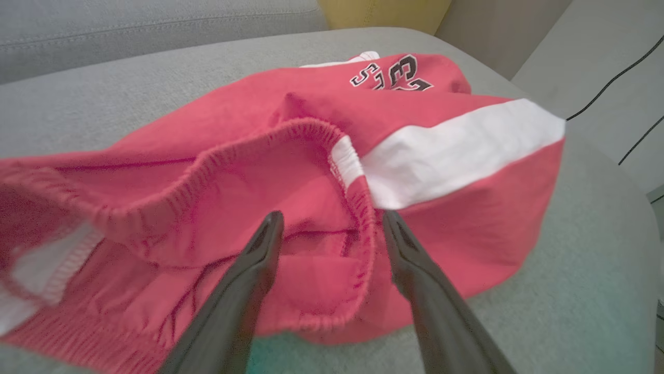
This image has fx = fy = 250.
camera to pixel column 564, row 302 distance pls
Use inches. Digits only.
7.0
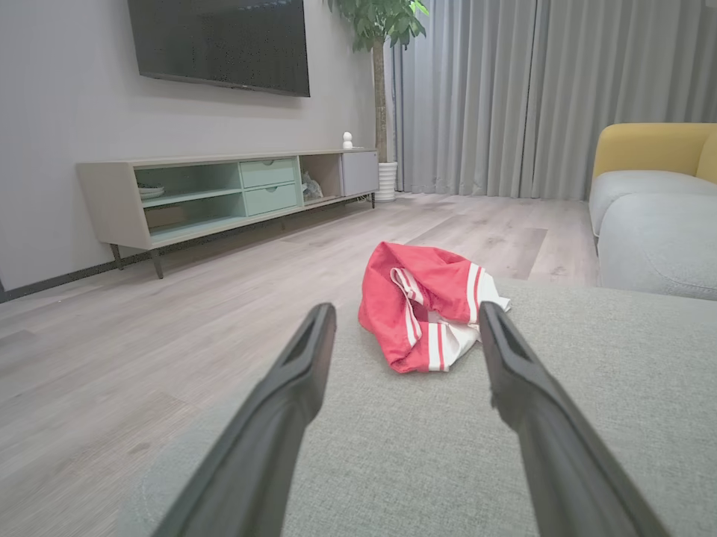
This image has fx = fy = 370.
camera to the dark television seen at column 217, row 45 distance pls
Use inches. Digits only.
82.7
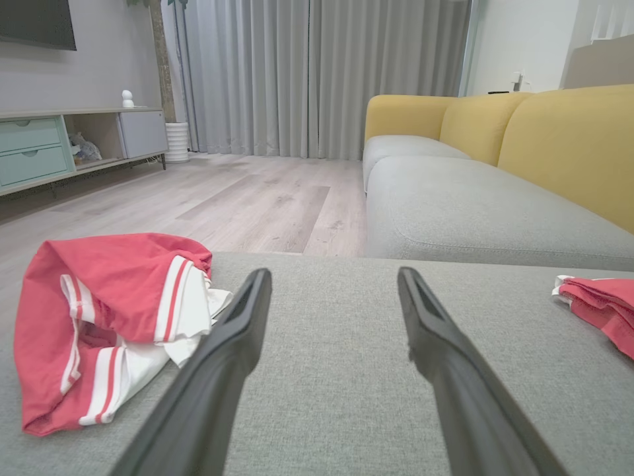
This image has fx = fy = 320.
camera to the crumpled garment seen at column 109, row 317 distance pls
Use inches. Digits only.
10.3
